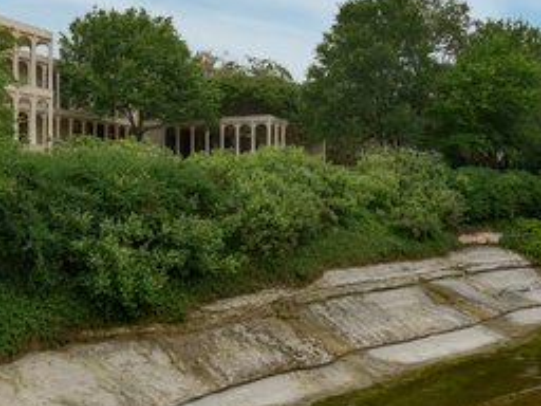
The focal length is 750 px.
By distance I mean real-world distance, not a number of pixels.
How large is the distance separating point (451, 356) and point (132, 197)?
9070mm

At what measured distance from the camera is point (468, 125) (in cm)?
3938

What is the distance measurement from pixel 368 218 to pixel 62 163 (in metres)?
11.9

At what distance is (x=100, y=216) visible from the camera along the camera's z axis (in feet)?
53.1

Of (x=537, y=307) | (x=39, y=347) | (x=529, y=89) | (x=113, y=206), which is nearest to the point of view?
(x=39, y=347)

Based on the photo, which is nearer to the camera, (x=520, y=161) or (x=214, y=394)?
(x=214, y=394)

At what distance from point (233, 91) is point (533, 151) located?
26929 mm

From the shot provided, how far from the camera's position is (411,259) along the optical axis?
987 inches

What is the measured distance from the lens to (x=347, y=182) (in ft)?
86.0

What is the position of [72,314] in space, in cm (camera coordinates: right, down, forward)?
(-384, 215, 1463)

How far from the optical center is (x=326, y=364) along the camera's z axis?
1730 cm

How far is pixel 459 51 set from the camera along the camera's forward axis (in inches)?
1913

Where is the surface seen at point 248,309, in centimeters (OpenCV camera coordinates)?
(-53, 257, 1808)

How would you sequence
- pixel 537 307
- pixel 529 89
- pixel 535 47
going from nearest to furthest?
pixel 537 307 < pixel 529 89 < pixel 535 47

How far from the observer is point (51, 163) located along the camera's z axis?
17.0 m

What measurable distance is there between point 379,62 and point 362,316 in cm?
2357

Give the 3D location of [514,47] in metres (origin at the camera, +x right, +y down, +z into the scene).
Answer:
(14.12, -8.98, 43.11)

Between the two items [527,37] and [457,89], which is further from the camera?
[527,37]

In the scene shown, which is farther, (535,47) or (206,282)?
(535,47)

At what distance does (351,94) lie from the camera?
41.4 metres

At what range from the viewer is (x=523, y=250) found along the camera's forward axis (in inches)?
1194

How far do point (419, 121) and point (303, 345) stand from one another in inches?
996

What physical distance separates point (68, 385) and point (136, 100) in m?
39.8
